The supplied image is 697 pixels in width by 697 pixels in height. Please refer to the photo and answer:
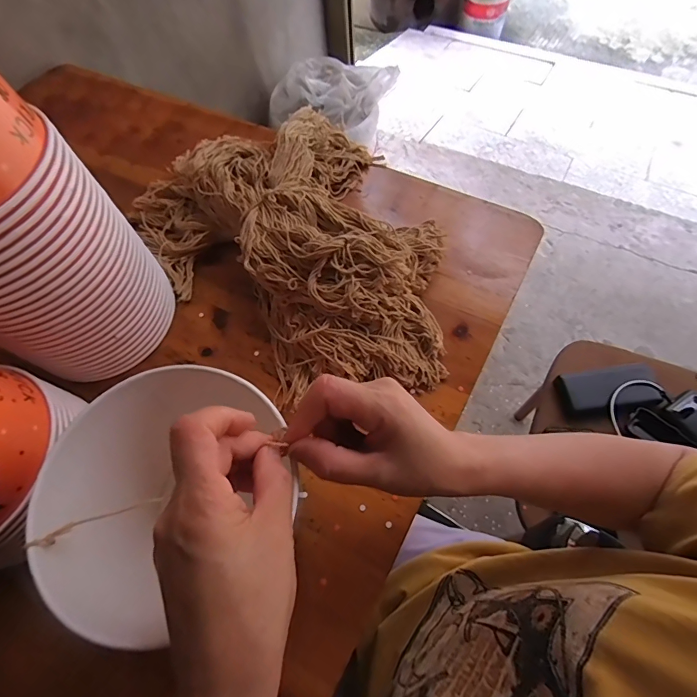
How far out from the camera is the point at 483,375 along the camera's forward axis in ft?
3.703

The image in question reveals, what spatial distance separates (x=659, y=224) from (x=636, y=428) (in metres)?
1.028

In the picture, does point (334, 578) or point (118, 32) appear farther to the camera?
point (118, 32)

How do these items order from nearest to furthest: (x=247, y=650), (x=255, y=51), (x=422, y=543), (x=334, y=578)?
(x=247, y=650)
(x=334, y=578)
(x=422, y=543)
(x=255, y=51)

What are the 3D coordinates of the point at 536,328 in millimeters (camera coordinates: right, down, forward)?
(556, -60, 1200)

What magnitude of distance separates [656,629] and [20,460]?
0.421m

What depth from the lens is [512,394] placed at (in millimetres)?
1113

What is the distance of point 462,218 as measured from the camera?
1.651 ft

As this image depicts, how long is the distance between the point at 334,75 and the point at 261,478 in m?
1.175

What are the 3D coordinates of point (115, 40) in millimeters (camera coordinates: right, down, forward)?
(-449, -594, 783)

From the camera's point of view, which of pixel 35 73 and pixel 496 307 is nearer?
pixel 496 307

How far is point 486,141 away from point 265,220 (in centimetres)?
157.7

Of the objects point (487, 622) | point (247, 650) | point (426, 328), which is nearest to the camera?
point (247, 650)

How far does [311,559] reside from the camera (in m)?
0.350

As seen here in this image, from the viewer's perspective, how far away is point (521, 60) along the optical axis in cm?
211.6

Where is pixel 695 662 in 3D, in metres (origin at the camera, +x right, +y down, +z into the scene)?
(0.160, 0.145, 0.187)

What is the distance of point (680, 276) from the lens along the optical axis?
4.059 feet

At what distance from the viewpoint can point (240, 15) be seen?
3.293ft

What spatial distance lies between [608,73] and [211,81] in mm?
2123

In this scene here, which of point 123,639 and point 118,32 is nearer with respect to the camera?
point 123,639

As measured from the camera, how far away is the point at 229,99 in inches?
42.53

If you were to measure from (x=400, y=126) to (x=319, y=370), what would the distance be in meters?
1.680

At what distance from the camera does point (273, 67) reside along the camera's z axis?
117.2 cm
